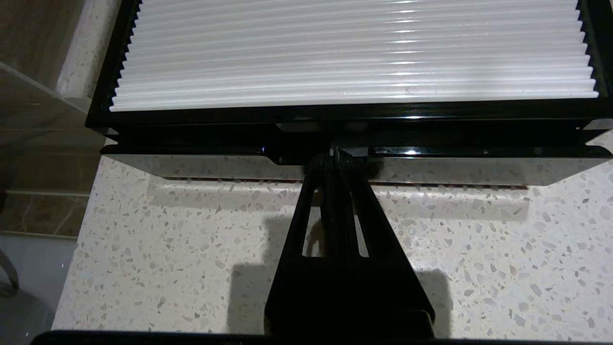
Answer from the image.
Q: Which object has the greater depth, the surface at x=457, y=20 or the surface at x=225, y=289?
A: surface at x=225, y=289
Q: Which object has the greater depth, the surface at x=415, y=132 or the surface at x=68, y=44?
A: surface at x=68, y=44
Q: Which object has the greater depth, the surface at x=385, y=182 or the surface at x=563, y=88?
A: surface at x=385, y=182
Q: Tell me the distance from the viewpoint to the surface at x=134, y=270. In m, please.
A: 0.188
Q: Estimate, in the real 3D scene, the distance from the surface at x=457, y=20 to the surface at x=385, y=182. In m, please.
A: 0.087
